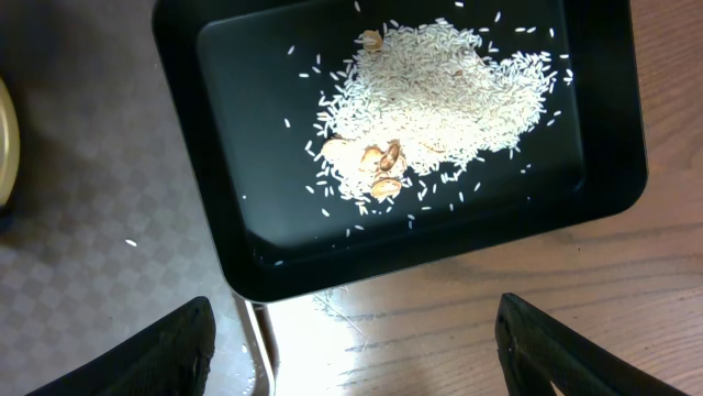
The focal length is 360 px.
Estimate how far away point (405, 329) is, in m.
0.268
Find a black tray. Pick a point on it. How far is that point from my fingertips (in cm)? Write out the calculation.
Where the fingertips would meet: pixel (347, 327), depth ≈ 9.5 cm
Black tray: pixel (225, 39), depth ≈ 22.9 cm
Forward = object depth - fingertip depth = 22.9 - 9.5 = 13.4 cm
Right of the fingertips ≈ -7.9 cm
Down from the fingertips ≈ -13.6 cm
Straight-line distance = sqrt(forward^2 + right^2 + down^2) = sqrt(13.4^2 + (-7.9)^2 + (-13.6)^2) = 20.7 cm
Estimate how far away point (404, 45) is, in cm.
23.8
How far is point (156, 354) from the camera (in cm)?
6.9
